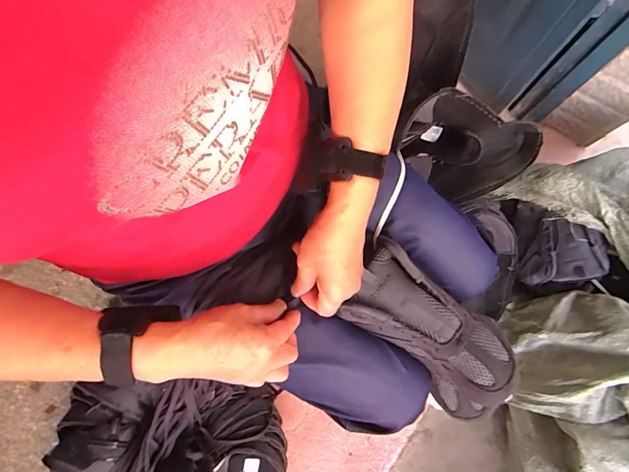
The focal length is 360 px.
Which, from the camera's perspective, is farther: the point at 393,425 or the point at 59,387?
the point at 59,387

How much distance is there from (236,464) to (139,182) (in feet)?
2.248

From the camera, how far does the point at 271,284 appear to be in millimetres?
397

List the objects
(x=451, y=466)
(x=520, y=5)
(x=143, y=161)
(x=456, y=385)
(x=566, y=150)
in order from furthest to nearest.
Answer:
(x=566, y=150) → (x=451, y=466) → (x=520, y=5) → (x=456, y=385) → (x=143, y=161)

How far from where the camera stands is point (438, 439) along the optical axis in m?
0.805

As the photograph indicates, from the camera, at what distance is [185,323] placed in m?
0.298

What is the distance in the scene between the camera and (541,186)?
67.1 cm

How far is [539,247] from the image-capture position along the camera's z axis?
67.8cm

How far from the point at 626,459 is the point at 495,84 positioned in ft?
2.359

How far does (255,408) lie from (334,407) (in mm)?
334

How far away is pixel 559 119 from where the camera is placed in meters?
0.923

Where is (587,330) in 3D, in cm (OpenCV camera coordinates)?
(42.8, 14.9, 58.9)

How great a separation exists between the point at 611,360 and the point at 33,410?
113.0cm

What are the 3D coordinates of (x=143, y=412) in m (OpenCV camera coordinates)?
(-0.305, 0.314, 0.633)

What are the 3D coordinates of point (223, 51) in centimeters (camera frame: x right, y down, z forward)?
(-4.1, -8.2, 16.2)

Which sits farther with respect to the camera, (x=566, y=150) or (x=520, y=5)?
(x=566, y=150)

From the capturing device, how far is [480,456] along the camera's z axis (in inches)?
32.01

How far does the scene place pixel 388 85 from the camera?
11.63 inches

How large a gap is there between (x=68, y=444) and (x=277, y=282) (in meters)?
0.526

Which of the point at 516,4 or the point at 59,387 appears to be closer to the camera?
the point at 516,4

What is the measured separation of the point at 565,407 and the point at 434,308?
373mm

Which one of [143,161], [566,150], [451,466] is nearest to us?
[143,161]

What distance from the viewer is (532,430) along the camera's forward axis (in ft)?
2.029
